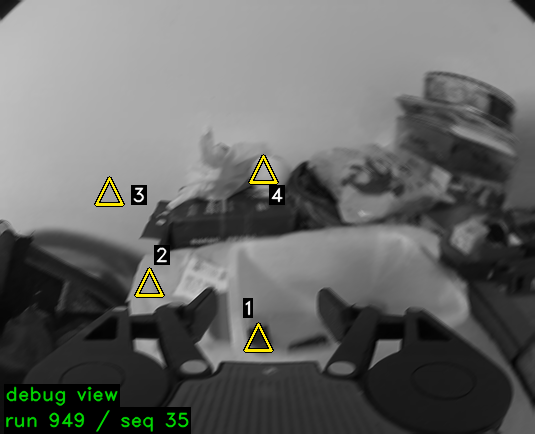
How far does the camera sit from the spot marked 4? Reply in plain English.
I'd say 53.5 cm.
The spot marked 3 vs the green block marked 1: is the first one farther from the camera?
yep
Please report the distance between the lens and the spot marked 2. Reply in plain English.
The depth is 39.7 cm.
